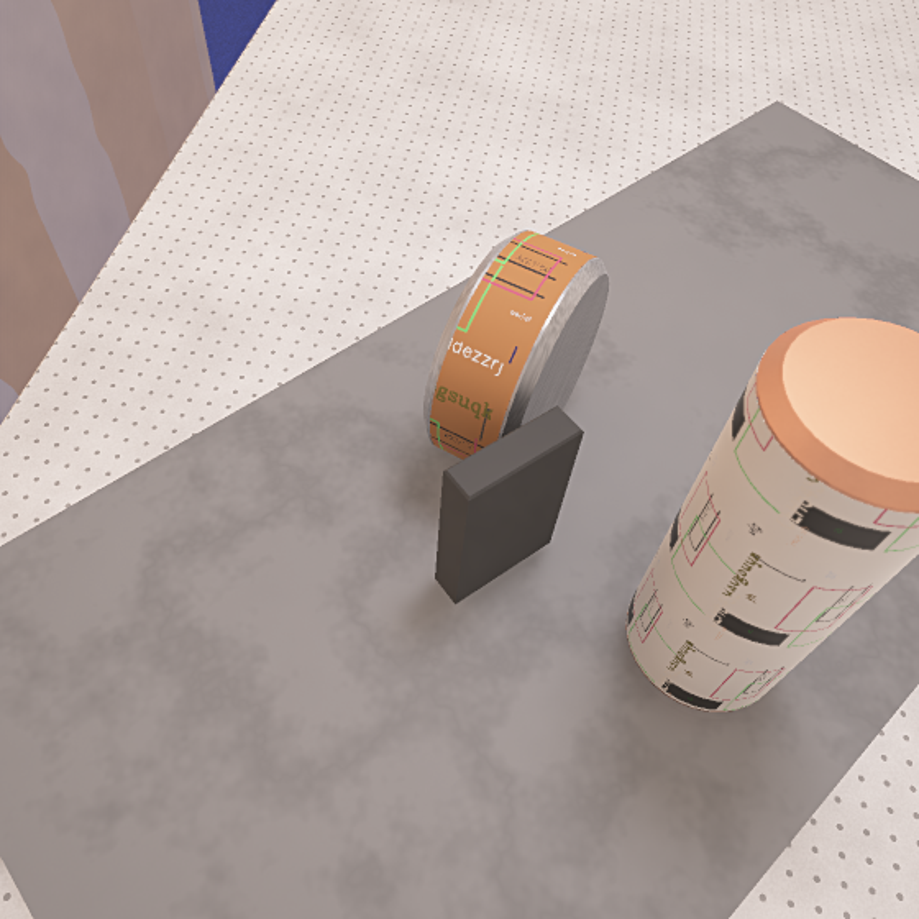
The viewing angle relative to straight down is 35°.
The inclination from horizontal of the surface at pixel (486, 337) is 40°.
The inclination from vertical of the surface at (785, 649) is 0°.
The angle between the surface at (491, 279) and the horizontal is 14°.
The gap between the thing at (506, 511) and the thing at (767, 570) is 4 centimetres.
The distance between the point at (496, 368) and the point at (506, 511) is 4 centimetres.
